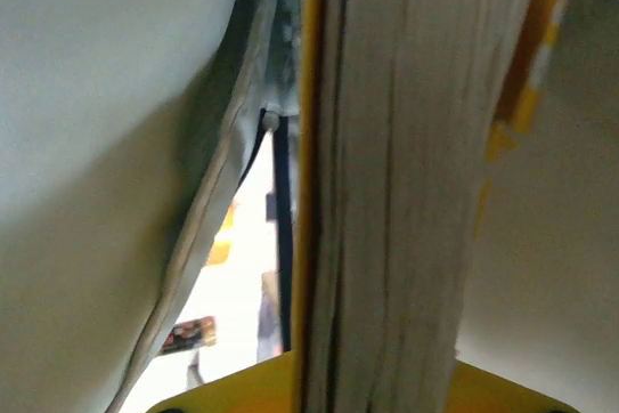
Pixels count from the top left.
Robot, how far are your fingertips from the yellow book located at (398, 142), in cm?

5.9

